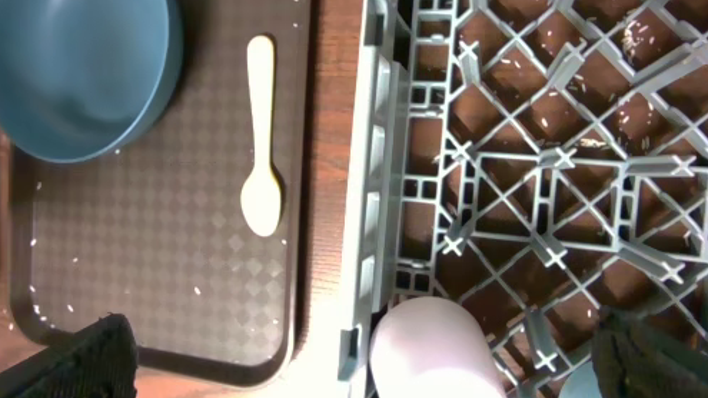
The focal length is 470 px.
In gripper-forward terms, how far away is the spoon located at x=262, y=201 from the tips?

Approximately 26.2 cm.

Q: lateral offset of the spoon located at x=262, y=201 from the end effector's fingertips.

Left: 7.6 cm.

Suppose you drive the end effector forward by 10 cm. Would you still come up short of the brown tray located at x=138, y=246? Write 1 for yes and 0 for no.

1

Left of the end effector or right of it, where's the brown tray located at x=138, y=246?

Left.

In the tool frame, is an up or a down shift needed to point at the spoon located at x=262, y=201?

Down.

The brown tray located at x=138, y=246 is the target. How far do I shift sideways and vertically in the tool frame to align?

Left: 19.7 cm, down: 15.4 cm.

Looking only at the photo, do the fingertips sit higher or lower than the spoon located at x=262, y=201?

Lower.

